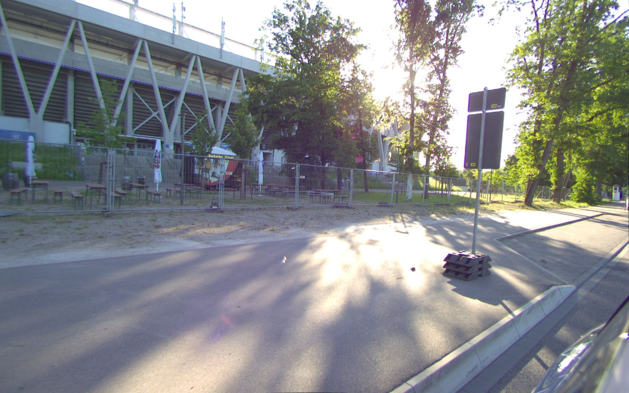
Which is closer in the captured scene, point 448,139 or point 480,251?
point 480,251

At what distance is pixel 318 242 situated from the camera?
7394 millimetres

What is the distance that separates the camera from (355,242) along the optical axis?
750 centimetres

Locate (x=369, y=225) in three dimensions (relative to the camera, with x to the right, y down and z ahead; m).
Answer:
(1.92, 1.02, 10.54)

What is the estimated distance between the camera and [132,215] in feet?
32.3

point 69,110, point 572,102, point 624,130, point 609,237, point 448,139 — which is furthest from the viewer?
point 69,110

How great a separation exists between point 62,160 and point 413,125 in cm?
3697

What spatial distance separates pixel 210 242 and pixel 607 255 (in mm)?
9630

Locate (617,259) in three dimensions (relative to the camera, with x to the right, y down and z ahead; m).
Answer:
(7.58, 1.57, 8.03)

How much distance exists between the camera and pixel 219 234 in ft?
25.2

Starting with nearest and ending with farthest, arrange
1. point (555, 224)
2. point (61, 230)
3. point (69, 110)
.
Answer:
1. point (61, 230)
2. point (555, 224)
3. point (69, 110)

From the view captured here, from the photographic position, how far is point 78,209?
35.9 ft

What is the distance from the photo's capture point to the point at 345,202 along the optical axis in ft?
64.7

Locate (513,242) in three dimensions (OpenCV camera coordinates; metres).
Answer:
(5.86, 1.37, 9.38)

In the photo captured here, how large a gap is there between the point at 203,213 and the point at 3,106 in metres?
60.5

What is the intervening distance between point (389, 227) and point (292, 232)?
3.36 m

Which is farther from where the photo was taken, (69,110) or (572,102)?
(69,110)

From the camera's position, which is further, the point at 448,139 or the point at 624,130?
the point at 624,130

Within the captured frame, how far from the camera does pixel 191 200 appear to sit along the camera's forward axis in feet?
53.8

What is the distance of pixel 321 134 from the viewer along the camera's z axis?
29.8 m

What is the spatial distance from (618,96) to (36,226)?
4163cm

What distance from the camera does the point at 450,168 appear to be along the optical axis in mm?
44963

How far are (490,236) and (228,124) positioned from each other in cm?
1328
